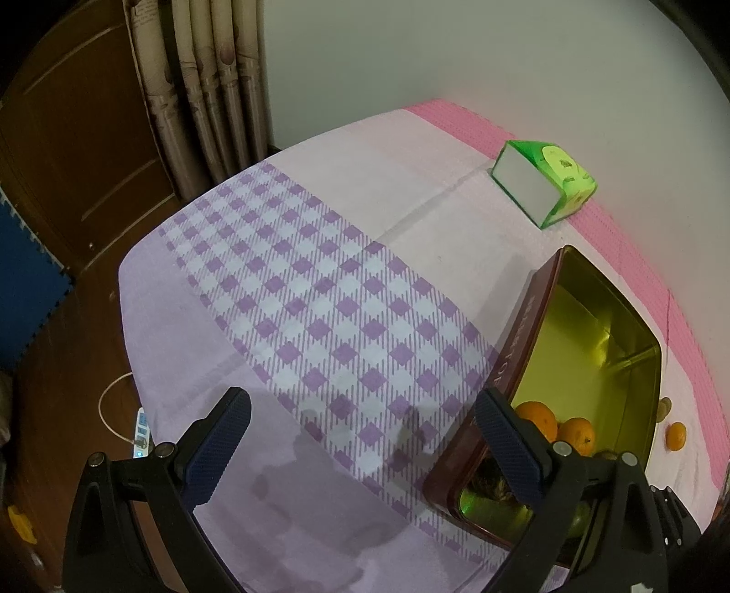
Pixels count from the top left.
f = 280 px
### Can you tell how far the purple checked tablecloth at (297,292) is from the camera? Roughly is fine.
8 inches

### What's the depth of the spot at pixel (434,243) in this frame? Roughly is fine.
9 inches

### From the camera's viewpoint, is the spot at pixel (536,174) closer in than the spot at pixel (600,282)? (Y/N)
N

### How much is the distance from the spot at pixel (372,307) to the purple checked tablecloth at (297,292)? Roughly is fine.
2 inches

